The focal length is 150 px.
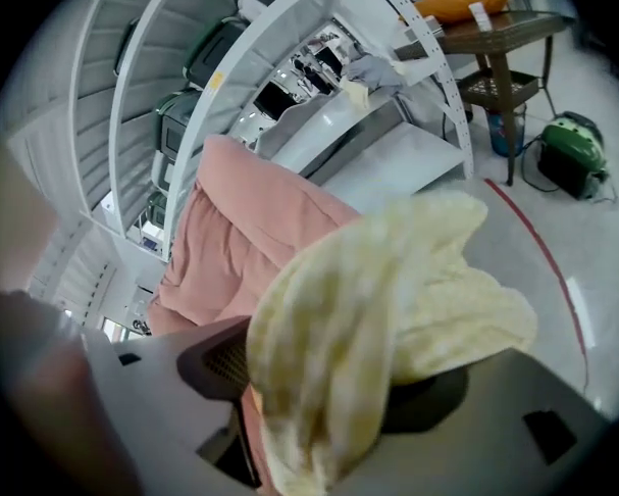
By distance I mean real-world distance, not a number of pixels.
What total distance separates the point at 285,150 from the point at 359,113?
2.134 ft

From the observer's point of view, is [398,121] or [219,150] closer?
[219,150]

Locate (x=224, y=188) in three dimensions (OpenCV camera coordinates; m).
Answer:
(-0.149, -0.103, 0.241)

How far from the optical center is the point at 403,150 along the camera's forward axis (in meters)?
0.699

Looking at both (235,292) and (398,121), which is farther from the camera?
(398,121)

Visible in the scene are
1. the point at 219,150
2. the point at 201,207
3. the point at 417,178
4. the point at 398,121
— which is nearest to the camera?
the point at 219,150

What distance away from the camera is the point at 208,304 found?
36.4cm

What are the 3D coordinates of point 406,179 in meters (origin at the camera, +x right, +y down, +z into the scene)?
(0.485, -0.346, 0.651)

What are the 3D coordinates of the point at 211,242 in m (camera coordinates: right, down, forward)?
(-0.221, -0.012, 0.318)

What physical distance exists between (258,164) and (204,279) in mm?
301

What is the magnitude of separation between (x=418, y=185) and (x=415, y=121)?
59.2 centimetres

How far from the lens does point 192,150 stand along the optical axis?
45.5 cm

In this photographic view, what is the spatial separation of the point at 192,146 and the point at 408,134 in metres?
1.116

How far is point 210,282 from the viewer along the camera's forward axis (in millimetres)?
342

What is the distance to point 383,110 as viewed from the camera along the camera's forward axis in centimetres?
71.9

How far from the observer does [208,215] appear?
0.311m

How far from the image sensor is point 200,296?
0.351 metres

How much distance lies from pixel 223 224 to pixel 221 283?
0.478 ft

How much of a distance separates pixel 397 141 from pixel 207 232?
1.080 metres

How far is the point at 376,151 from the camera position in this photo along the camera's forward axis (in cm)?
84.8

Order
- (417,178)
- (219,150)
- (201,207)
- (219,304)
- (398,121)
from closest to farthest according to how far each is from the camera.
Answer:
(219,150), (201,207), (219,304), (417,178), (398,121)

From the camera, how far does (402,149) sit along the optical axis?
70.7cm

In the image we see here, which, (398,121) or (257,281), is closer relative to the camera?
(257,281)
